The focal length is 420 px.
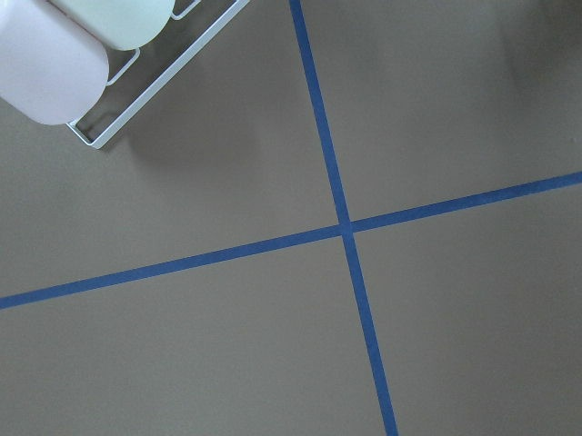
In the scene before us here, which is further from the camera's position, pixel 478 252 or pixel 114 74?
pixel 114 74

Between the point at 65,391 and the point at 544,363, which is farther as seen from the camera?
the point at 65,391

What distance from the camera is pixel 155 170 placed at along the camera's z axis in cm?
38.2

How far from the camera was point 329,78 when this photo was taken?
376mm

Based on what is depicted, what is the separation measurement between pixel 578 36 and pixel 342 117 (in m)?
0.216

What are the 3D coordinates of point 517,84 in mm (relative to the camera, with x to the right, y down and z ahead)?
(196, -118, 366)

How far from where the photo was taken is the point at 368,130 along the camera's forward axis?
372 mm

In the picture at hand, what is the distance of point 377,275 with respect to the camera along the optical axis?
0.366m

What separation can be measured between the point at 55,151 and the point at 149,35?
6.31 inches

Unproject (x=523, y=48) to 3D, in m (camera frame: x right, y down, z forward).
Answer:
(0.202, -0.150, 0.367)

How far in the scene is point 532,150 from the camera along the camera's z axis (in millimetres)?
363

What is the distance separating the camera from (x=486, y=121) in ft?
1.202

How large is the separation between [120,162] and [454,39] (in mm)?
317

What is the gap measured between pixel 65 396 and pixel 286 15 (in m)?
0.396

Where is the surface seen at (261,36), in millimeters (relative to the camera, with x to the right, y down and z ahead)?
(-27, -166, 382)

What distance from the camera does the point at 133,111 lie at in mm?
381

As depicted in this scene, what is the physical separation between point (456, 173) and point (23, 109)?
0.335 m

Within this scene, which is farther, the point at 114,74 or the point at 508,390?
the point at 114,74

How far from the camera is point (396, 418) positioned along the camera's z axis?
0.359 metres

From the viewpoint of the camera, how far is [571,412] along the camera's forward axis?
1.148 feet

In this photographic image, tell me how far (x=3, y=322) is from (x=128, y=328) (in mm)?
118
